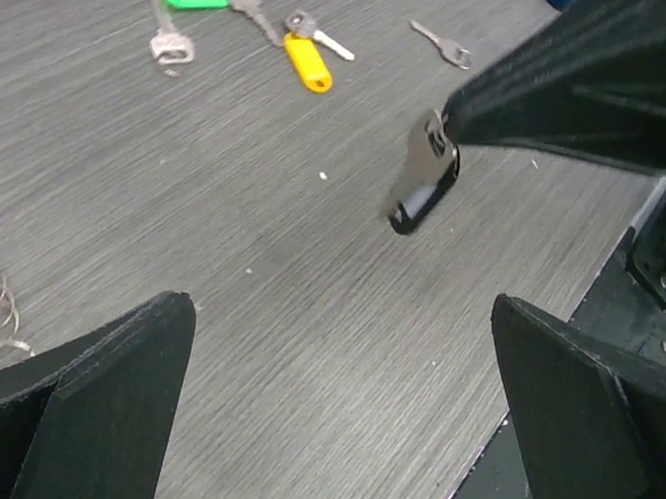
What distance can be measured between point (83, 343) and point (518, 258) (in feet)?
1.052

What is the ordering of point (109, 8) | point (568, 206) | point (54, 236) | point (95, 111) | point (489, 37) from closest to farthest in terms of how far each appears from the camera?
point (54, 236) < point (95, 111) < point (109, 8) < point (568, 206) < point (489, 37)

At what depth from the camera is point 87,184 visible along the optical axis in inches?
10.71

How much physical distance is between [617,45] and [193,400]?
0.753 feet

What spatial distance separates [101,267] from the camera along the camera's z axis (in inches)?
10.30

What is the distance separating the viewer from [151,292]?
10.50 inches

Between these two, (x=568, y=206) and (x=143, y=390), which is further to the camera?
(x=568, y=206)

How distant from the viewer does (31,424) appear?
0.076 meters

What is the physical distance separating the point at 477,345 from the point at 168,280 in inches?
7.58

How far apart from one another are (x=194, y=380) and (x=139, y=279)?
59 millimetres

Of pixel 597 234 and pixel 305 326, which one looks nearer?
pixel 305 326

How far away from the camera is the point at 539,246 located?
37.9 cm

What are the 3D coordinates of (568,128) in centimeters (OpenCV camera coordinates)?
(7.4, -3.8, 15.9)

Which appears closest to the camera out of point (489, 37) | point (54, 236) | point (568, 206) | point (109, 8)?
point (54, 236)

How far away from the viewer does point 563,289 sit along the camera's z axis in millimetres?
374

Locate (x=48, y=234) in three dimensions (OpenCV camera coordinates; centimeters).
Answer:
(-13.9, -0.7, 25.7)

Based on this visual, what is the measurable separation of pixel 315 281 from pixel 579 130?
177 millimetres

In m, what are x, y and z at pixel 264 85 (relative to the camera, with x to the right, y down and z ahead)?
(-0.043, -0.106, 0.333)

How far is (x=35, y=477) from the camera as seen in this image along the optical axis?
0.077m

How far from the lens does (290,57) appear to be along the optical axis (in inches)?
13.70

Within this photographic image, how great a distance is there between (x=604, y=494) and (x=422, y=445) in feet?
0.724

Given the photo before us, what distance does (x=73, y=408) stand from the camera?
0.087 metres

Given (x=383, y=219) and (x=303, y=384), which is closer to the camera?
(x=303, y=384)
